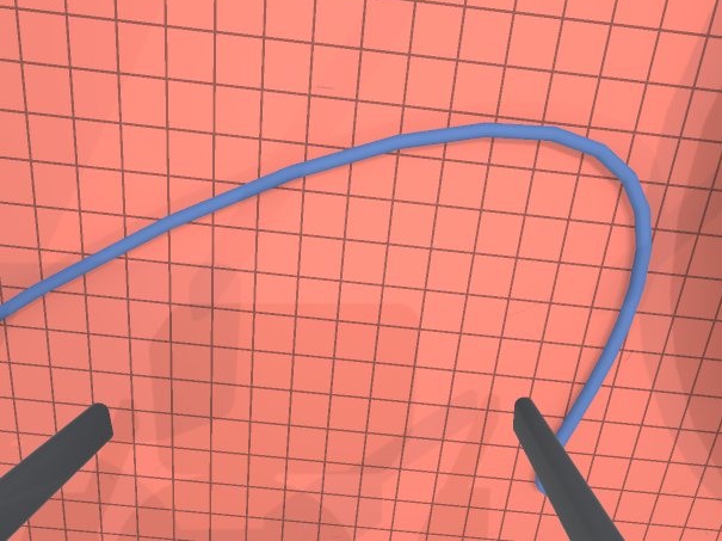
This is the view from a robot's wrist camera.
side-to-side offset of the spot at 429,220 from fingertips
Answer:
It's 1.2 inches to the right.
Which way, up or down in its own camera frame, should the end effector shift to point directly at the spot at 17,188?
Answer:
Move up in the image.
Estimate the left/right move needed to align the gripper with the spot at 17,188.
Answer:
Roughly 3.1 inches to the left.
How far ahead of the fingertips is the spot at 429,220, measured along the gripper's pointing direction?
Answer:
Roughly 0.5 inches.
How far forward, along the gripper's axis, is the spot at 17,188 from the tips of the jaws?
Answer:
0.6 inches.
